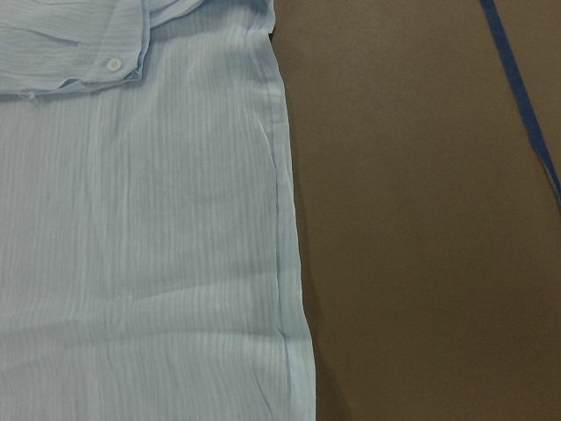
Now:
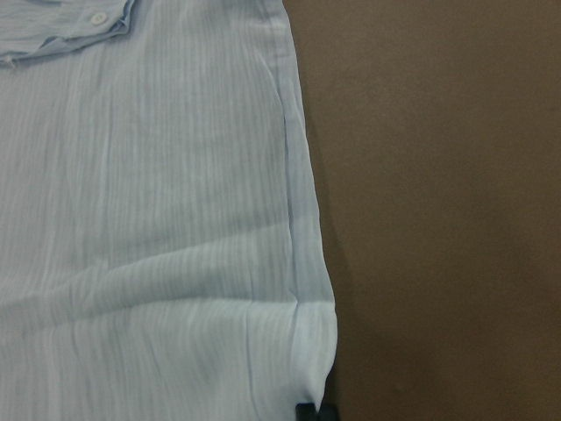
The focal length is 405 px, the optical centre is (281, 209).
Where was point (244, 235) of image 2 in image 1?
[241, 280]
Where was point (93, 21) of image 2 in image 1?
[109, 67]
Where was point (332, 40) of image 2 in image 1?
[320, 111]
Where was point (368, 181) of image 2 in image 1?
[341, 243]
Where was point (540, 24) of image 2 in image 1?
[491, 117]
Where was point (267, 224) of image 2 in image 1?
[260, 272]
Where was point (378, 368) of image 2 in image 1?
[337, 391]
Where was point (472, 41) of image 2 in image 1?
[434, 126]
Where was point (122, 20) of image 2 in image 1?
[136, 71]
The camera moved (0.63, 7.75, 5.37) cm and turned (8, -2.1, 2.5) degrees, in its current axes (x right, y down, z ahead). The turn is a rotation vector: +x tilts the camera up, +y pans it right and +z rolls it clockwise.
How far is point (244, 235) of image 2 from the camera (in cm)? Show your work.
Match in image 1: (241, 280)
Lens distortion: small
Corrected for the turn = (241, 280) rotated by (-8, 2.1, -2.5) degrees = (259, 341)
Shift in y = 341 - 235 = 106 px
Pixels from centre = 341 - 209 = 132 px
Depth = (focal length * move down - pixels from centre * move ahead) / shift = (405 * 7.75 - 132 * 5.37) / 106 = (3138.75 - 708.84) / 106 = 2429.91 / 106 = 22.9 cm
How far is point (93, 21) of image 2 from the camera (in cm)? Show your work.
Match in image 1: (109, 67)
Lens distortion: small
Corrected for the turn = (109, 67) rotated by (-8, 2.1, -2.5) degrees = (128, 136)
Shift in y = 136 - 21 = 115 px
Pixels from centre = 136 - 209 = -73 px
Depth = (focal length * move down - pixels from centre * move ahead) / shift = (405 * 7.75 - (-73) * 5.37) / 115 = (3138.75 - (-392.01)) / 115 = 3530.76 / 115 = 30.7 cm
